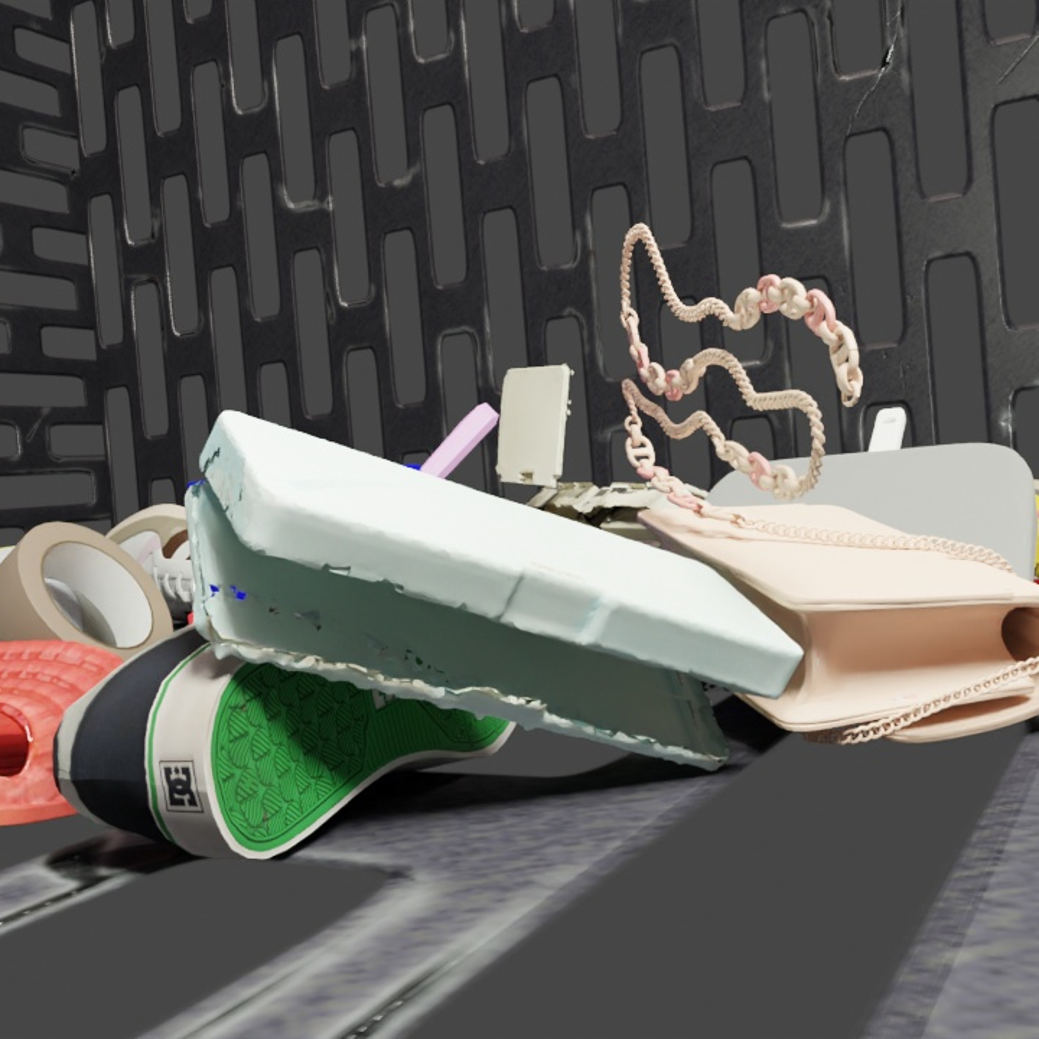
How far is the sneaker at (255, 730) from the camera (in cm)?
46.8
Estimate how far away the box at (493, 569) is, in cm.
41.2
